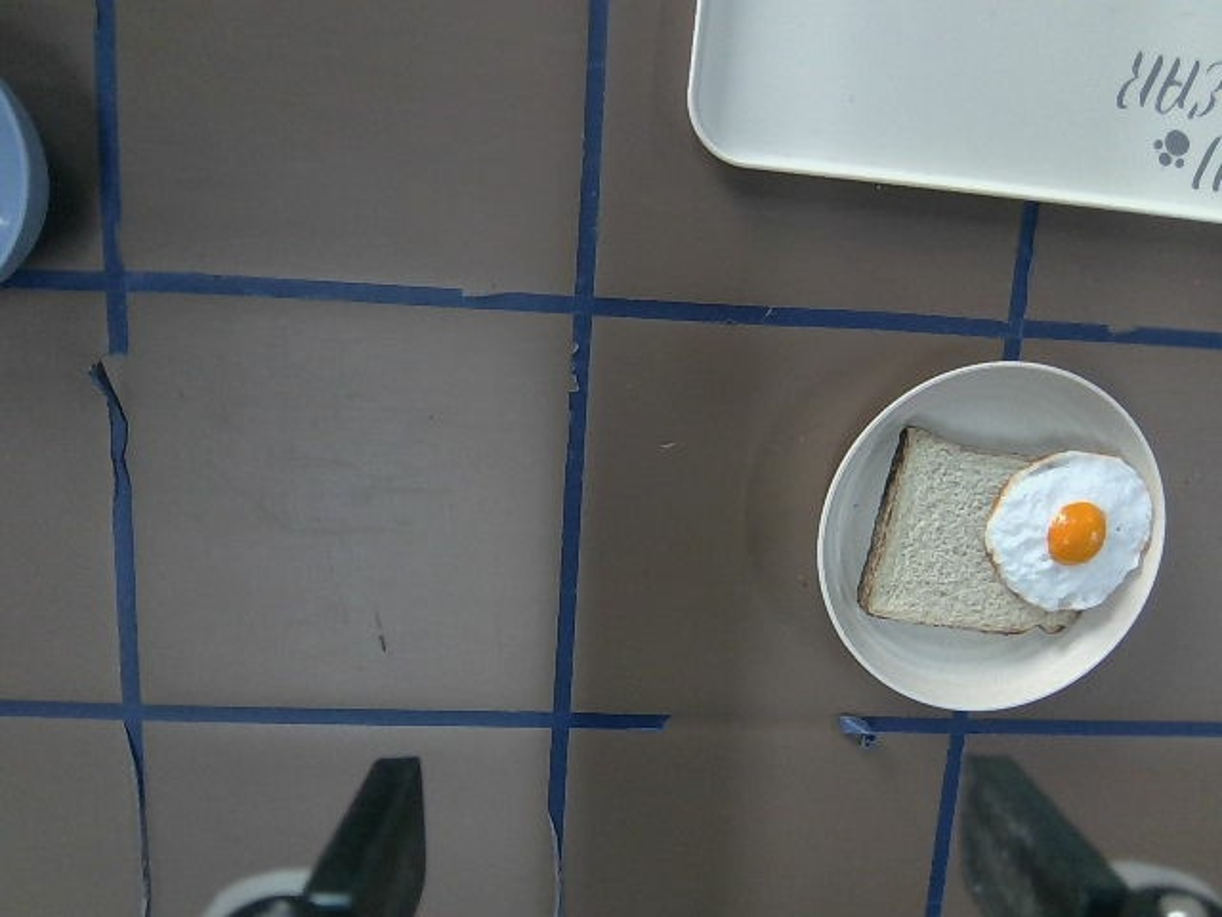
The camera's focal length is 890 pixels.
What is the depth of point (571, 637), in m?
0.508
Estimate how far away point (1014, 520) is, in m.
0.484
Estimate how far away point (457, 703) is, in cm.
51.1
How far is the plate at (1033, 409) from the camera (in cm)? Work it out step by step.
Physical size ≈ 19.9 cm
Edges: (990, 363), (990, 709)
Apparent size = 709 − 363 = 346 px
Distance from the camera = focal length × physical size / apparent size = 890 × 19.9 / 346 = 51.2 cm
